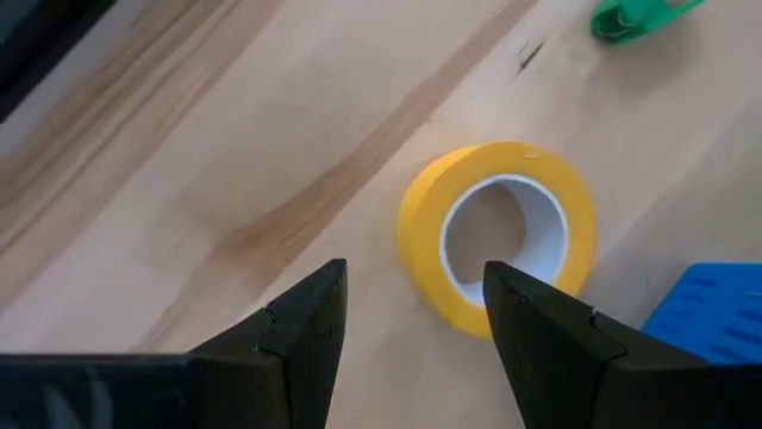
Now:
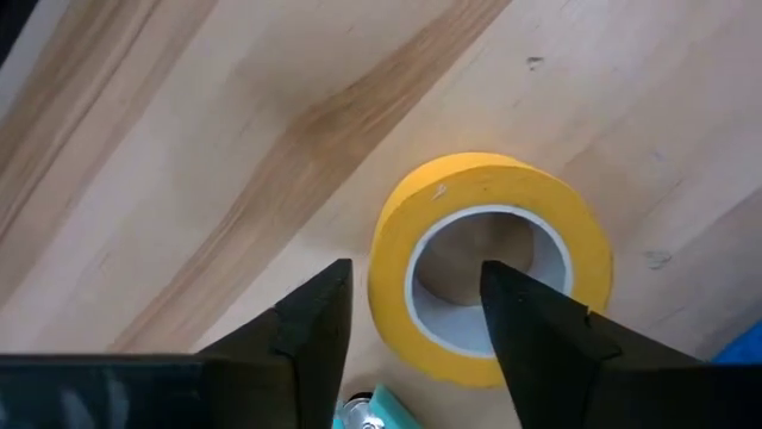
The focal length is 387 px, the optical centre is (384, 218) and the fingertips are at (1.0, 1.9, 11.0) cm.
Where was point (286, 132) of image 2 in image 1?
[215, 249]
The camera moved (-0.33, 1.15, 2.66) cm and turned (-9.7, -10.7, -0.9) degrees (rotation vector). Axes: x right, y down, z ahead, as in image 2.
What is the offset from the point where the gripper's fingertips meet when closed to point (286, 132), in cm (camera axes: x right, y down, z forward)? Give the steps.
Same point in image 1: (215, 249)
Lens distortion: small
Without the rotation = (215, 249) rotated by (9.7, 10.7, 0.9) degrees = (295, 181)
Parallax in y = 181 − 132 = 49 px
Pixels from centre = 181 − 218 = -37 px
Depth = (focal length × move down − pixels from centre × move ahead) / parallax = (387 × 1.15 − (-37) × 2.66) / 49 = (445.05 − (-98.42)) / 49 = 543.47 / 49 = 11.1 cm
Right of the camera = (x − centre x) × depth / focal length = (286 − 384) × 11.1 / 387 = -2.8 cm
Down from the camera = (y − centre y) × depth / focal length = (132 − 218) × 11.1 / 387 = -2.5 cm
From the fingertips = (right, down, depth) − fingertips = (-2.8, -2.5, 11.1) − (1.0, 1.9, 11.0) = (-3.8, -4.4, 0.1) cm
Between the fingers? no
